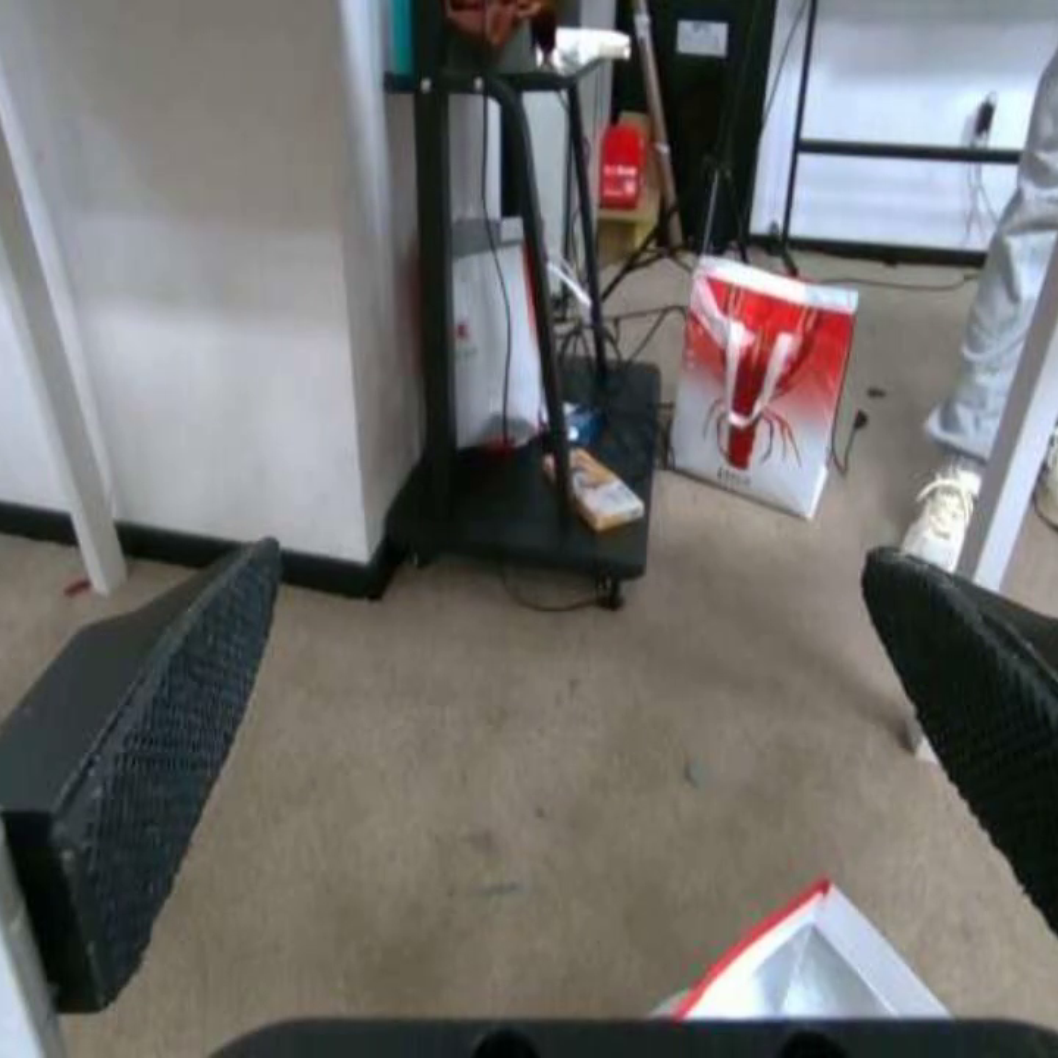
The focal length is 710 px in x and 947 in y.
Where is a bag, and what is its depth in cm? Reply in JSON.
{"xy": [767, 335], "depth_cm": 124.5}
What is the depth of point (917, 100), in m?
2.445
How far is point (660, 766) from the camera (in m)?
0.891
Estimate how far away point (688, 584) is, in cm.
116.4
